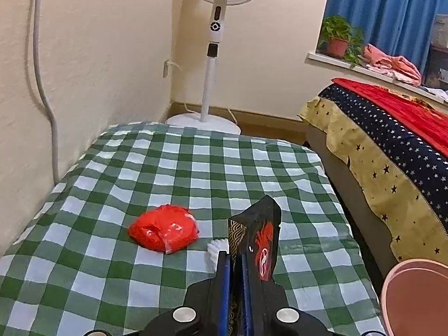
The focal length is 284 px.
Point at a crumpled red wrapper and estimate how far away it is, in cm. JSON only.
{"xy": [164, 232], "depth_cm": 32.0}
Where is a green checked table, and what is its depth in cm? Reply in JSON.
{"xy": [154, 174], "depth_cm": 46.1}
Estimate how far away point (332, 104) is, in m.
1.048
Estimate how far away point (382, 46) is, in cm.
193.8
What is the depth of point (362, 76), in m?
1.540
